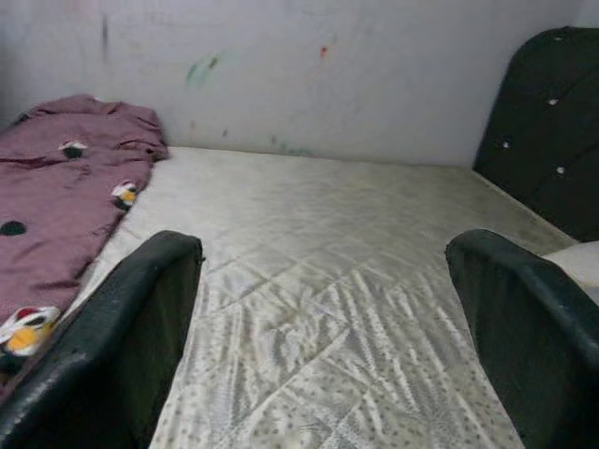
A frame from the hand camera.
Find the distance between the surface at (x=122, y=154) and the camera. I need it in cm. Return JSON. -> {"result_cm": 114.7}
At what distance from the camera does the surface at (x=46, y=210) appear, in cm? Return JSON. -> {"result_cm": 86.8}
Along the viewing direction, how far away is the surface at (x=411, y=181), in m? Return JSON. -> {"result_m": 1.386}
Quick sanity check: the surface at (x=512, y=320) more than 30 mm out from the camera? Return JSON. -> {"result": true}
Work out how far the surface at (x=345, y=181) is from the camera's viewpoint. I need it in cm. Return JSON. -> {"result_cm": 130.7}
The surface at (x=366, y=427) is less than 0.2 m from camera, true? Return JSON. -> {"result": false}
